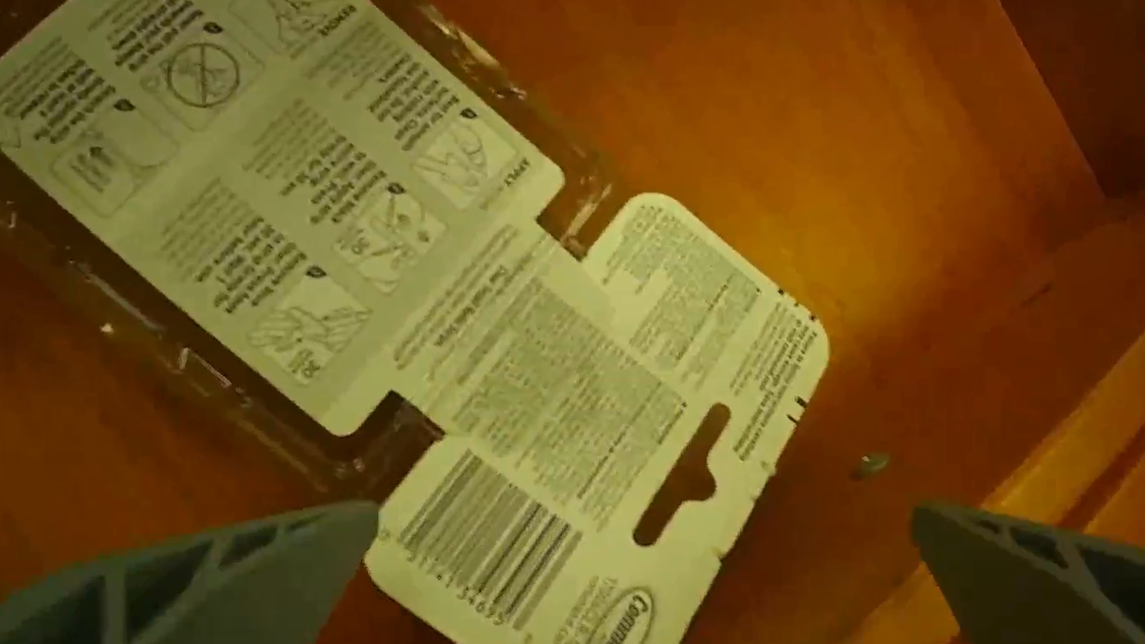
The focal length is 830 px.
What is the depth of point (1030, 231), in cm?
26.3
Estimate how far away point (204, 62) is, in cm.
14.7
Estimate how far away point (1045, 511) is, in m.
0.146
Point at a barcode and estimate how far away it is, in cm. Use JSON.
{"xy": [481, 531], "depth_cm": 14.8}
